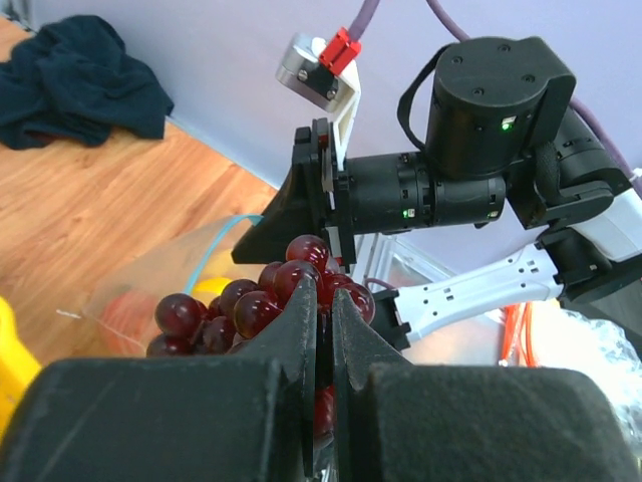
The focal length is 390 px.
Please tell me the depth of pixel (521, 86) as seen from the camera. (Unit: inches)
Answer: That's 7.7 in.
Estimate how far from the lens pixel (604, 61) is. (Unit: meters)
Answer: Its depth is about 0.529 m.
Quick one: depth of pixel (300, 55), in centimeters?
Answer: Around 21.4 cm.
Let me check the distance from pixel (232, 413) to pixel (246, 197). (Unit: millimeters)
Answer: About 681 mm.
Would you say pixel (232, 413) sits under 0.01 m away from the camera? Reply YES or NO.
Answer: NO.
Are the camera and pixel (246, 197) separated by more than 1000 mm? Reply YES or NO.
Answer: NO.
